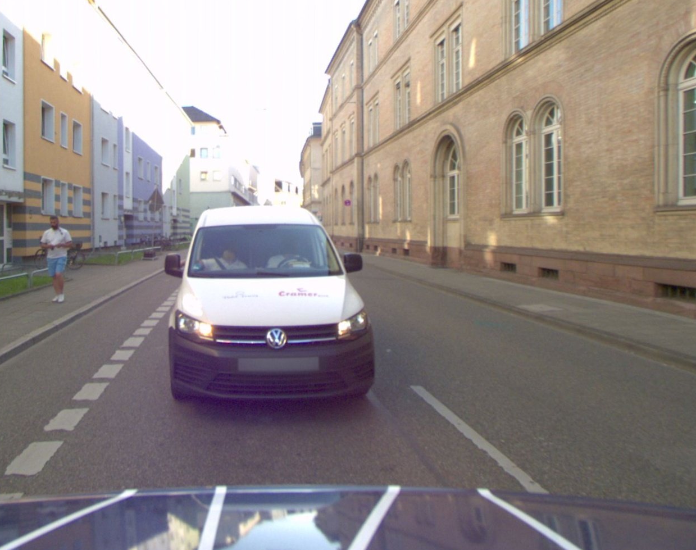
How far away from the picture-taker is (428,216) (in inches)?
836

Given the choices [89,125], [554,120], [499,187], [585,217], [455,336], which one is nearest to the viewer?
[455,336]

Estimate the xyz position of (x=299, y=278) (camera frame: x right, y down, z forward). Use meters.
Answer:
(-0.53, 0.03, 5.07)

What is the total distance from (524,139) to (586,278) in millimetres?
4430

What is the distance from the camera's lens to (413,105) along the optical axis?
74.1 ft

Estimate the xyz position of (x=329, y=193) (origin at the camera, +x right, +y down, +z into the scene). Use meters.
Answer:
(-2.15, -7.53, 47.45)

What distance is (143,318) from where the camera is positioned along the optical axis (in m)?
8.95

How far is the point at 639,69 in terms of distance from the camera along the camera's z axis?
1049 centimetres

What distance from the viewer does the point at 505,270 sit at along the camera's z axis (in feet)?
51.2

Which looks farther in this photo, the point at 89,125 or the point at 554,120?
the point at 89,125

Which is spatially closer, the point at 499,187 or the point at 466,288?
the point at 466,288

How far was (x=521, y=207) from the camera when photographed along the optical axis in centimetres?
1542

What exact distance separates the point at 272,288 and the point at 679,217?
25.7ft

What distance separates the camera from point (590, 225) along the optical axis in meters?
12.0

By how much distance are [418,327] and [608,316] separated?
3.48m

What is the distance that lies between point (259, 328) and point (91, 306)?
727 centimetres

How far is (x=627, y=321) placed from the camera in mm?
9925

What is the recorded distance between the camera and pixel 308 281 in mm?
5161

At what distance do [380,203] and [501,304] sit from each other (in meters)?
17.0

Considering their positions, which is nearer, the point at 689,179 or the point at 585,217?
the point at 689,179

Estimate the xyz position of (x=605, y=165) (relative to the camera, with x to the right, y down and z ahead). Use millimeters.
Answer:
(4808, -2218, 11480)

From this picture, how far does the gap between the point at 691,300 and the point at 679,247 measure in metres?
0.88

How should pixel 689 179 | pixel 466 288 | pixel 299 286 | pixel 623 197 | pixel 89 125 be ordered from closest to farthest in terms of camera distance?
pixel 299 286
pixel 689 179
pixel 623 197
pixel 466 288
pixel 89 125
